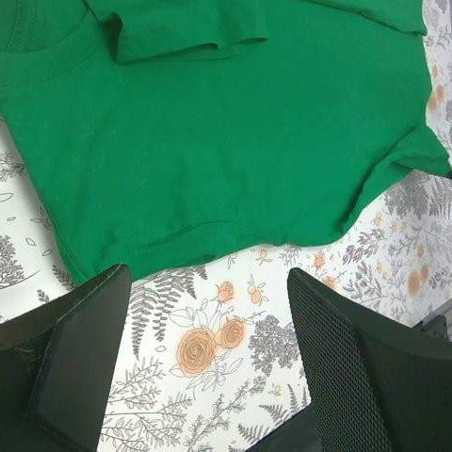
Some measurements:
### Where's the t-shirt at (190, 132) relative to the claw, left or right? Answer in JSON.
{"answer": "left"}

### Find the depth of the t-shirt. In centimeters, please. Answer in JSON.
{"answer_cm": 30.2}

### gap between jaw tips and the sleeve at (158, 28) in centimeters? Answer in JSON.
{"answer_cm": 20.1}

